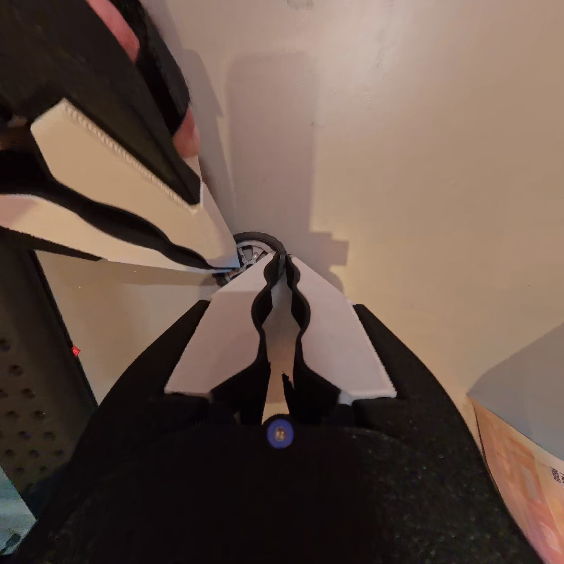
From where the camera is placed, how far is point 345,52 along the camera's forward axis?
123mm

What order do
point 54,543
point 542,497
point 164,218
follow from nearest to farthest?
1. point 54,543
2. point 164,218
3. point 542,497

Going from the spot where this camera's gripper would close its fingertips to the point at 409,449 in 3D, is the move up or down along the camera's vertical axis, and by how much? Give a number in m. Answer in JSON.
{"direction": "down", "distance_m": 0.050}

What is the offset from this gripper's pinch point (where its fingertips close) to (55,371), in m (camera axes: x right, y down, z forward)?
(-0.174, 0.083, 0.029)

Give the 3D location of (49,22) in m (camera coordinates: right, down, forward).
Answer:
(-0.042, -0.047, 0.043)

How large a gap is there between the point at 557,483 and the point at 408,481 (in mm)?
184

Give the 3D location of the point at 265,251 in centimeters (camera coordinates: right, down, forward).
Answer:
(-1.1, -1.9, 15.3)

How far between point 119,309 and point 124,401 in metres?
0.14

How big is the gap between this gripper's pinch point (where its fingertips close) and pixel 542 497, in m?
0.23

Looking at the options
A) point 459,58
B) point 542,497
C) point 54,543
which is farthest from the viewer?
point 542,497

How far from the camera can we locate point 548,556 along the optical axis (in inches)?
7.55

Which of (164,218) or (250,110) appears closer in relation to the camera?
(164,218)

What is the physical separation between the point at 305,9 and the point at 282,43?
0.058 ft

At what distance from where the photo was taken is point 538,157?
132 mm

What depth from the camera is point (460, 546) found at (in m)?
0.04

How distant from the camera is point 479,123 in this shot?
129 millimetres

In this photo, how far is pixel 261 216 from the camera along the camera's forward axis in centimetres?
15.1

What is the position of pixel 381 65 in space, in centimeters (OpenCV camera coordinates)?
(5.2, -11.3, 12.3)

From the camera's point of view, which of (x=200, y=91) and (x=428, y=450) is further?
(x=200, y=91)

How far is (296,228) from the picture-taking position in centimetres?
15.3

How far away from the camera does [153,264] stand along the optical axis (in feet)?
0.38

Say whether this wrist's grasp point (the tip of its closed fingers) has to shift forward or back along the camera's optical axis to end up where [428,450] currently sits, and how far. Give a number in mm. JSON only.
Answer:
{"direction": "back", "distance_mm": 100}

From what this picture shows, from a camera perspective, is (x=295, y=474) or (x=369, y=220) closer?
(x=295, y=474)

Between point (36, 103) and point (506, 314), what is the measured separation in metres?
0.24

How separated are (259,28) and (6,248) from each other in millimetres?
202

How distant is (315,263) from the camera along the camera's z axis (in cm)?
15.9

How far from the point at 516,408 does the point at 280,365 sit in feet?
0.62
